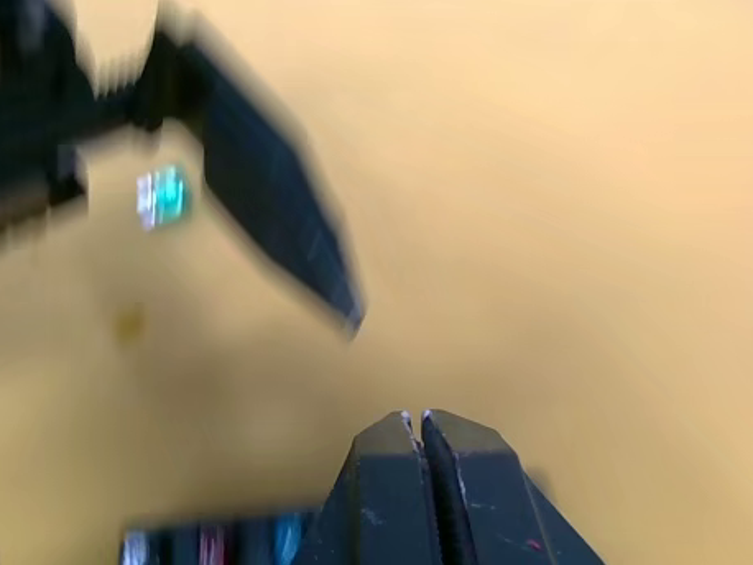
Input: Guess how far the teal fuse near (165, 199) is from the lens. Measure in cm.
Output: Somewhere near 21.5 cm.
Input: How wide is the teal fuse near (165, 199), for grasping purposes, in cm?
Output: 1.7 cm
